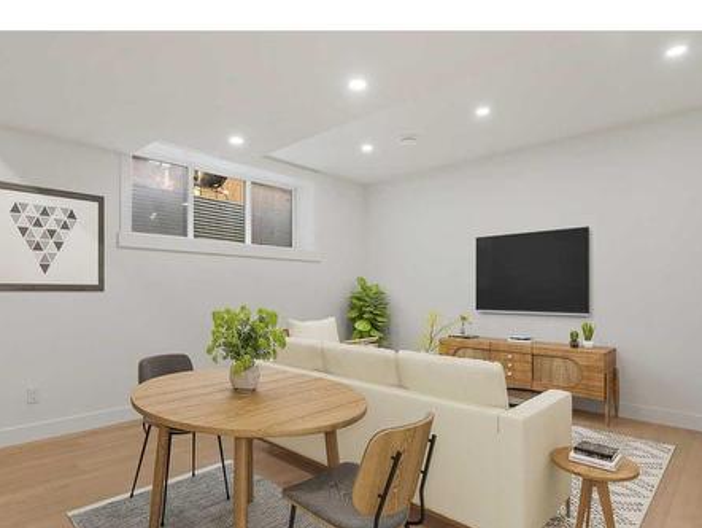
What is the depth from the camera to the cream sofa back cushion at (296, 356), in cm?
306.9
